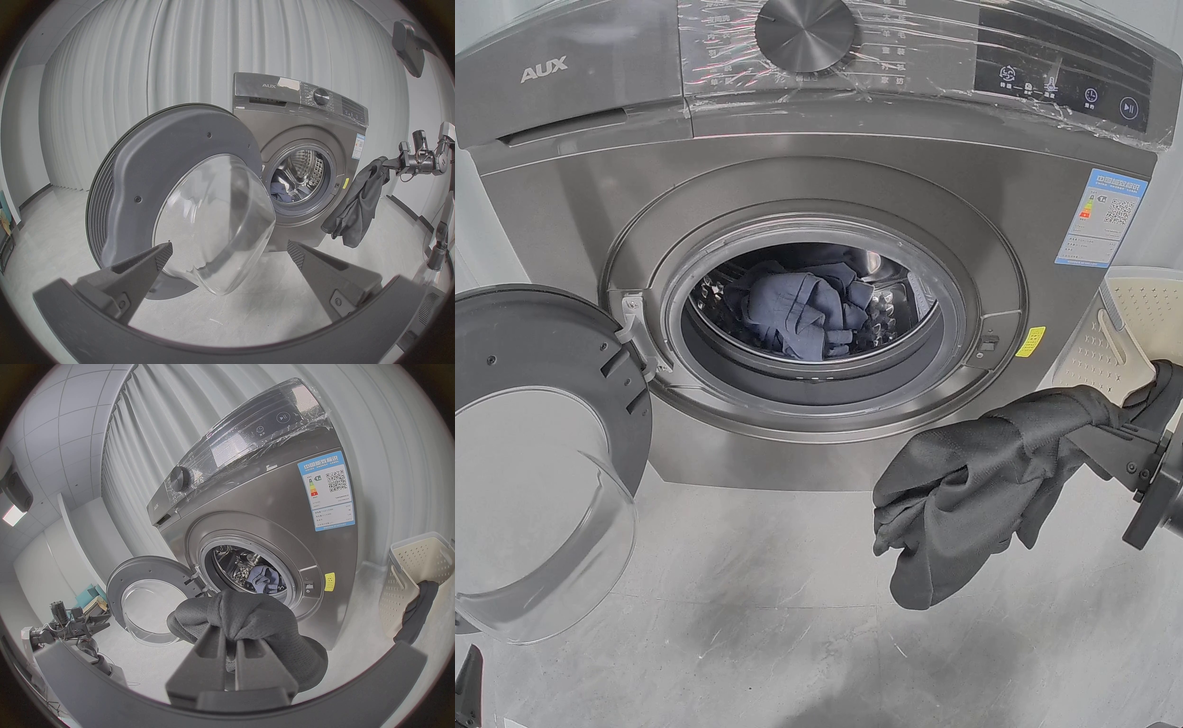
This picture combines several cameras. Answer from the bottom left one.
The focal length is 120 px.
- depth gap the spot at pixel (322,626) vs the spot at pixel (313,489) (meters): 0.132
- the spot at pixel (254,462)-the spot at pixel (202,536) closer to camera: spot at pixel (254,462)
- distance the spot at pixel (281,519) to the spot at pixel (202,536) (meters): 0.226
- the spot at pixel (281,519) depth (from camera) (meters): 0.199
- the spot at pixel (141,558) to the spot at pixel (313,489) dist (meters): 0.522
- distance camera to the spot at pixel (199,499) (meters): 0.264
